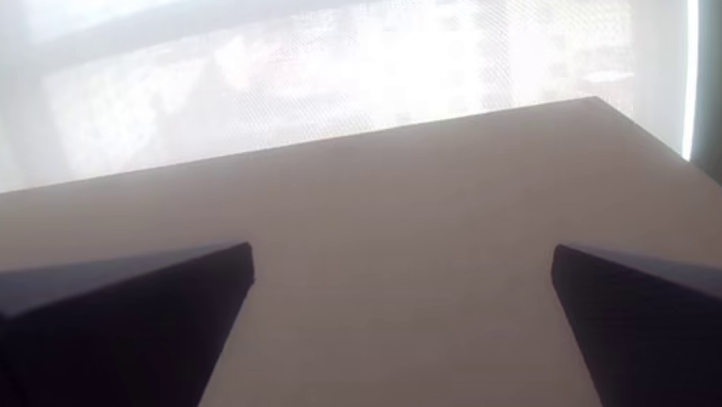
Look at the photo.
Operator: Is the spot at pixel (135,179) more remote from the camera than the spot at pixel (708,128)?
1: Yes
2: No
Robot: 2
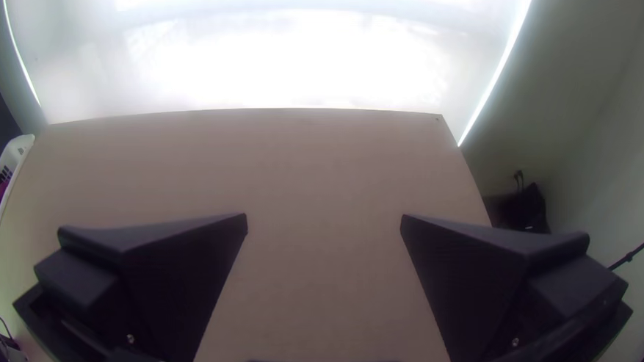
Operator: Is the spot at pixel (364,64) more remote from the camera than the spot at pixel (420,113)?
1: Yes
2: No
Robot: 1
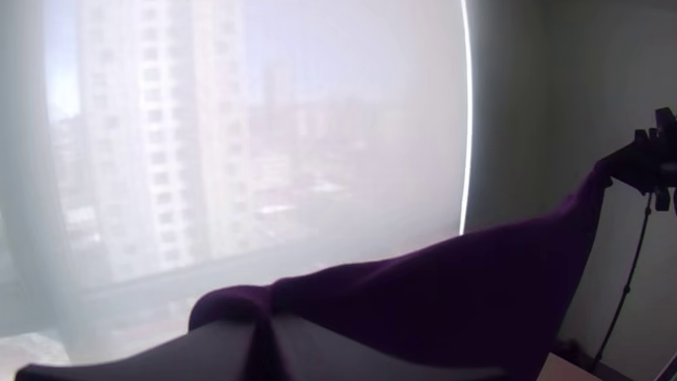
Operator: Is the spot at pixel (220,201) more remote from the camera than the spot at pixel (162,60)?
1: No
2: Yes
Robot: 2
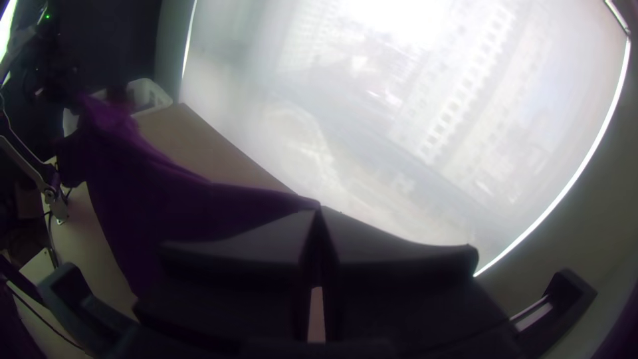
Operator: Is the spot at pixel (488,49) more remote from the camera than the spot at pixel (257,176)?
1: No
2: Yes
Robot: 1
